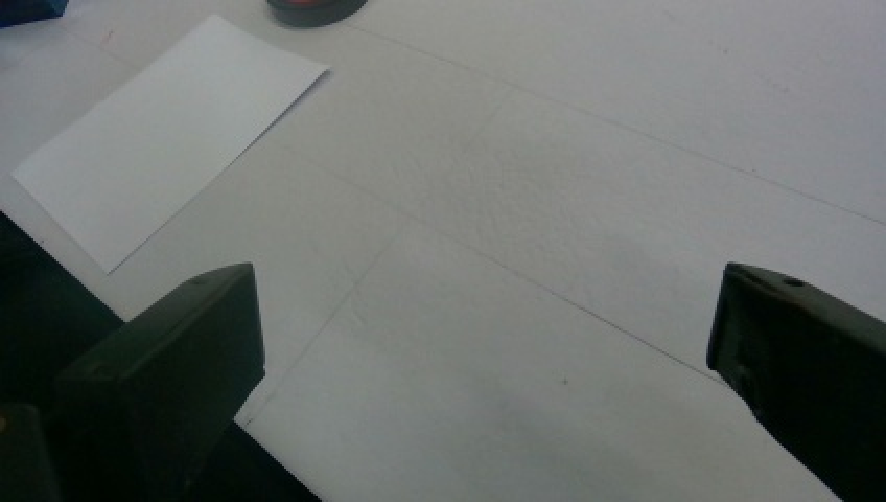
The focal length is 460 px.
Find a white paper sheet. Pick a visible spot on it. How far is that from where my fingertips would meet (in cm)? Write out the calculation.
Where the fingertips would meet: pixel (478, 276), depth ~ 11.2 cm
White paper sheet: pixel (122, 170), depth ~ 23.9 cm
Ahead = object depth - fingertip depth = 23.9 - 11.2 = 12.7 cm
Right of the fingertips ~ -17.9 cm
Down from the fingertips ~ -4.9 cm
Distance = sqrt(ahead**2 + right**2 + down**2) = sqrt(12.7**2 + (-17.9)**2 + (-4.9)**2) = 22.5 cm
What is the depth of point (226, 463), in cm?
16.3
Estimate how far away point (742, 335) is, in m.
0.079
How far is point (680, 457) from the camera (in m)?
0.147
